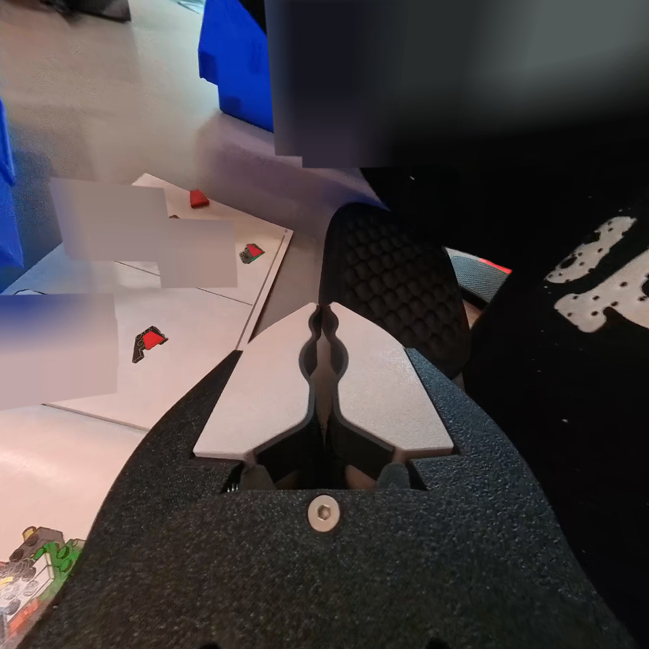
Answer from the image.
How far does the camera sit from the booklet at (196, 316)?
6.6 inches
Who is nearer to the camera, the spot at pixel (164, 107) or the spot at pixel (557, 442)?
The spot at pixel (557, 442)
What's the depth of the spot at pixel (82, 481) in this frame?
4.2 inches
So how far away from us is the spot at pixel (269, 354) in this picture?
3.7 inches
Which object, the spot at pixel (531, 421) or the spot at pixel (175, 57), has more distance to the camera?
The spot at pixel (175, 57)
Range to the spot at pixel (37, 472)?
4.1 inches
